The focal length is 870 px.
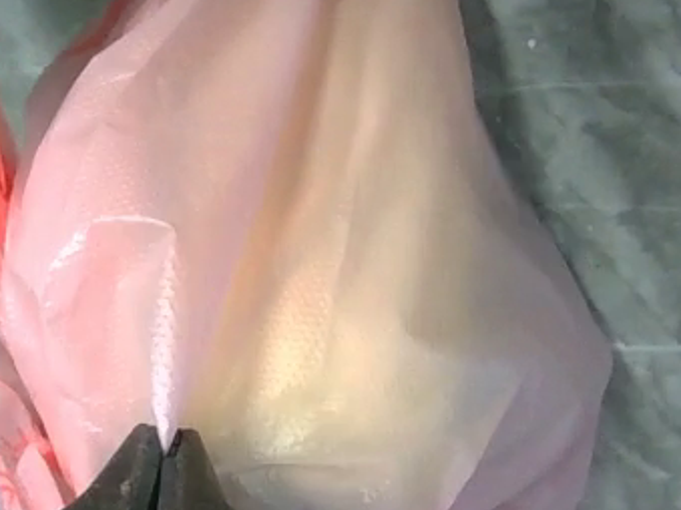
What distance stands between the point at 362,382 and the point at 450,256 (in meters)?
0.031

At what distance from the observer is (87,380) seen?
0.486 ft

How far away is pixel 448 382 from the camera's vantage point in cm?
15.9

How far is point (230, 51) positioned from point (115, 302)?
5.3 centimetres

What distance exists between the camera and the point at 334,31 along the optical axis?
177 millimetres

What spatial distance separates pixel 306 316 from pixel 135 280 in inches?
1.20

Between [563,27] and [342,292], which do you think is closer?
[342,292]

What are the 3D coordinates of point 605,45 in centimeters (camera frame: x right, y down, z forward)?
(7.3, -5.8, 26.7)

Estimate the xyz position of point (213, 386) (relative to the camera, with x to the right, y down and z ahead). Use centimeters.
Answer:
(-2.2, 2.2, 14.6)

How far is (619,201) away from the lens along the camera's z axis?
269mm

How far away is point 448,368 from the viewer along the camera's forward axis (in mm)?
160

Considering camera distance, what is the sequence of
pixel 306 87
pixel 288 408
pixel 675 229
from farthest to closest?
pixel 675 229
pixel 306 87
pixel 288 408

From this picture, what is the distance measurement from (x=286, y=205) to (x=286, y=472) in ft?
0.158

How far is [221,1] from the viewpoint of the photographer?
0.556 ft

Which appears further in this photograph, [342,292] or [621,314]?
[621,314]

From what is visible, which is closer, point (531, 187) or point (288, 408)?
point (288, 408)

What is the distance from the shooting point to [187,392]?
142 millimetres

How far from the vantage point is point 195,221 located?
0.152 meters

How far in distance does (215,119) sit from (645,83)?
150 millimetres

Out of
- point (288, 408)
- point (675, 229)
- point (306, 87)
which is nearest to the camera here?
point (288, 408)

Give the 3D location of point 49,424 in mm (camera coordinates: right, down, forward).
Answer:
(-54, 32, 155)

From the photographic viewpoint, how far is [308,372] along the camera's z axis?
0.151 meters

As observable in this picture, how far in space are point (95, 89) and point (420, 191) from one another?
63 millimetres
